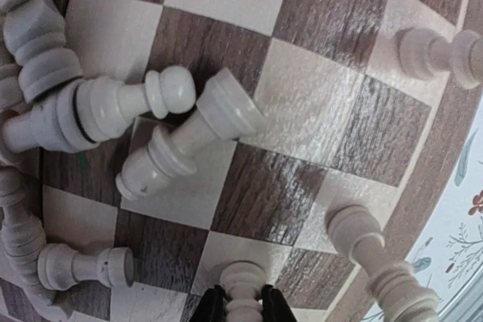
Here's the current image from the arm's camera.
Input: For a straight-on approach to the pawn located at (226, 115), what lateral and vertical repositioning does the gripper need first?
Options: left: 0.4 centimeters, up: 6.8 centimeters | left: 0.4 centimeters, down: 6.8 centimeters
Output: left: 0.4 centimeters, up: 6.8 centimeters
